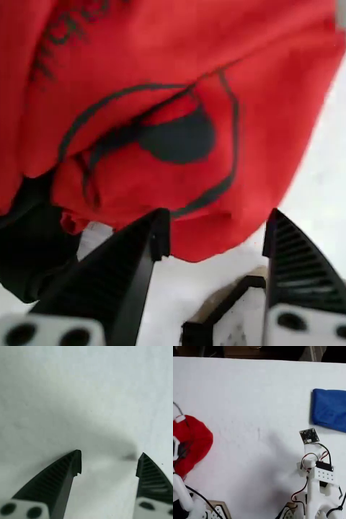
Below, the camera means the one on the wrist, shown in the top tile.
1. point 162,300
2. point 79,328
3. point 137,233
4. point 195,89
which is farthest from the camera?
point 162,300

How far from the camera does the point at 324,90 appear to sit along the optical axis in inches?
7.11

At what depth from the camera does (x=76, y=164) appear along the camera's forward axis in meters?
0.177

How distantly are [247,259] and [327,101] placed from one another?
116 mm

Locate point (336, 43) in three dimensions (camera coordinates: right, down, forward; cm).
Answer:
(8.6, -6.9, 17.2)

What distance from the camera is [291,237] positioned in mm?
107

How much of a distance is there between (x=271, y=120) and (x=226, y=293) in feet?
0.433

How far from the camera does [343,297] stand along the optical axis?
0.083 meters

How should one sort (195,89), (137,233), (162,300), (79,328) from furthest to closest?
(162,300), (195,89), (137,233), (79,328)

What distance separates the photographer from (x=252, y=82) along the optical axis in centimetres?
18.0

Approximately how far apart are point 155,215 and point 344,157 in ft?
0.450

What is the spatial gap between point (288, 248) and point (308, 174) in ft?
0.382

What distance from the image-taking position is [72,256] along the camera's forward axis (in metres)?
0.215

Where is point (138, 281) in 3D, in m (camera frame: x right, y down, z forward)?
(-0.011, 0.033, 0.100)

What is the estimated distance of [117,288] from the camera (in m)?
0.090

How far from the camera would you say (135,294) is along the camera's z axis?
9.8 cm

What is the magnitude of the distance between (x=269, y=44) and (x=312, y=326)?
144mm

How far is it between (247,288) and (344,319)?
16.6 cm

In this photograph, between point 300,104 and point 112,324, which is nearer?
point 112,324

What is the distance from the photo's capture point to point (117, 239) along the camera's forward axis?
0.365ft

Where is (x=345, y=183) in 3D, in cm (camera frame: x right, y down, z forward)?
(11.0, 0.7, 20.9)

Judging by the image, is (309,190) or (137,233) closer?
(137,233)

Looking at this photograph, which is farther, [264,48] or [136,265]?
[264,48]
